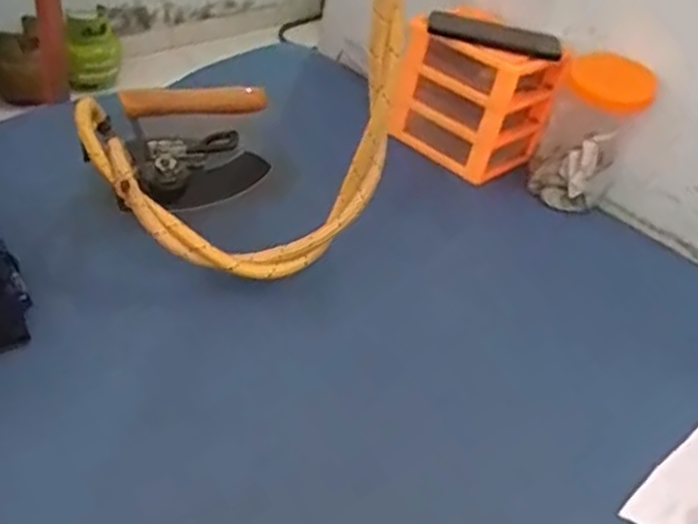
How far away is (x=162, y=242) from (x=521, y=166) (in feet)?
1.729

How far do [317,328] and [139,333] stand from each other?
172 mm

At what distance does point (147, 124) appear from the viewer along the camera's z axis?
2.689ft

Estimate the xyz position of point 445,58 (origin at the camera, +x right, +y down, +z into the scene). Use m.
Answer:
(0.125, -0.266, 0.960)

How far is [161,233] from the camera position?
71.3 cm

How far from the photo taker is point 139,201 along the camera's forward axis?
713 mm

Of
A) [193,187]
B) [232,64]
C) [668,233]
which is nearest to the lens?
[193,187]

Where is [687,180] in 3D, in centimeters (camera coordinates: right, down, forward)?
(40.2, -9.7, 89.8)

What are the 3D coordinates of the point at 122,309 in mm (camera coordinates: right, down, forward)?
(-221, 46, 676)

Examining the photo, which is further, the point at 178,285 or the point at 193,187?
the point at 193,187

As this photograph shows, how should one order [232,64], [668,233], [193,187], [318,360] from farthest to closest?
[232,64]
[668,233]
[193,187]
[318,360]

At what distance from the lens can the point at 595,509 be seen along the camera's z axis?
58.8 cm

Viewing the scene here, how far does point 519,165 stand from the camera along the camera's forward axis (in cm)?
100.3

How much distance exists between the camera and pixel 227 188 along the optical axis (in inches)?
33.68

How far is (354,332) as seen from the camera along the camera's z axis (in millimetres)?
693

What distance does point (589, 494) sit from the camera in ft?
1.955

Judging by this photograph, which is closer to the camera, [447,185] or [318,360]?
[318,360]

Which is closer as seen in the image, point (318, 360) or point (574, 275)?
point (318, 360)

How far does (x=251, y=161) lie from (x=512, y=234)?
37.4cm

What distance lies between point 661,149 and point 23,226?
2.475ft

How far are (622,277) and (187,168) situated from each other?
0.584 meters

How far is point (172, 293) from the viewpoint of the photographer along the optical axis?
698mm

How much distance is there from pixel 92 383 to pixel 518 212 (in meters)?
0.619
